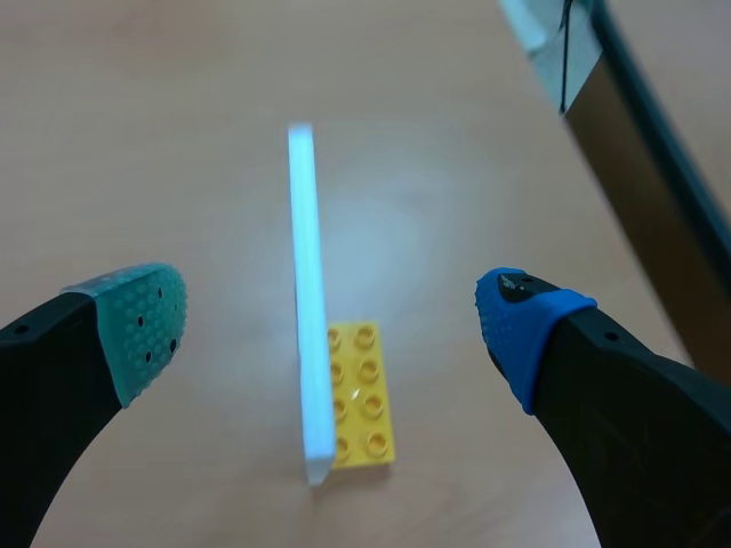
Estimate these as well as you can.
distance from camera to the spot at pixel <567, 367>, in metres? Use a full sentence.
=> Relative to the camera, the spot at pixel <567, 367> sits at a depth of 0.090 m.
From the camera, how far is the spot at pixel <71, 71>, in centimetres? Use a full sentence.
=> The estimated depth of the spot at pixel <71, 71> from the camera is 30.4 cm.
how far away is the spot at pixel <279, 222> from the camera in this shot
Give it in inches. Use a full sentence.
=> From where the picture was taken, the spot at pixel <279, 222> is about 10.5 in away.
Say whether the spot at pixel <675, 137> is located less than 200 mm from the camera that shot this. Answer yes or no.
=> No
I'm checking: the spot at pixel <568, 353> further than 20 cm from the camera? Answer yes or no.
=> No
